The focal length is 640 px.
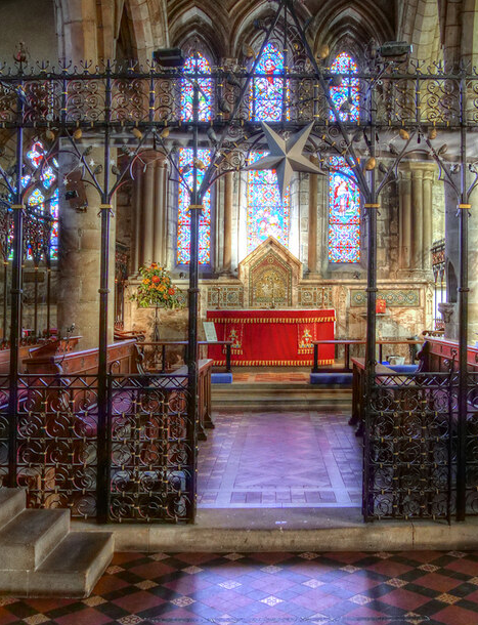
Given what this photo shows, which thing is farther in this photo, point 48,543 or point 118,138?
point 118,138

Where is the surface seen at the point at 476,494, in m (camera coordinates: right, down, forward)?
(1.80, 1.37, 4.86)

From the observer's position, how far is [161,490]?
437 cm

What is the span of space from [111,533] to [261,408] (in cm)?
523

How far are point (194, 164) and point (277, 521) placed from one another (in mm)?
2458

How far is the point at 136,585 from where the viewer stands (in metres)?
3.67

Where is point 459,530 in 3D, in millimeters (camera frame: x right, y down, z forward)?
(1461, 1444, 4264)

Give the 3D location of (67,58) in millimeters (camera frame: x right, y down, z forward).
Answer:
(-2333, -3436, 8616)

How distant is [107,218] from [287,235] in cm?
1032

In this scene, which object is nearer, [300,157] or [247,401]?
[300,157]

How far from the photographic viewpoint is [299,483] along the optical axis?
5441 millimetres

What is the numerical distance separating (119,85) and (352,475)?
385 cm

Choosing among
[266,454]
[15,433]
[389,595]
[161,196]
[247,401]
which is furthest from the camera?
[161,196]

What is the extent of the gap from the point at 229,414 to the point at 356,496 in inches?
157

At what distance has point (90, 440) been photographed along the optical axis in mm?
4268

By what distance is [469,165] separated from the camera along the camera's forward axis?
4701 millimetres

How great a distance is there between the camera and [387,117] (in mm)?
4436

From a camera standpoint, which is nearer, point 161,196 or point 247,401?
point 247,401

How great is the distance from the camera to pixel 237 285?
1393 cm

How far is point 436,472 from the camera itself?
5.63 meters

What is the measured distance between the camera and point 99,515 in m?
4.31

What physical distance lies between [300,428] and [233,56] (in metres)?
9.39

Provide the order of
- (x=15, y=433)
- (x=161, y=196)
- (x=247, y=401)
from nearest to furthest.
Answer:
(x=15, y=433) < (x=247, y=401) < (x=161, y=196)
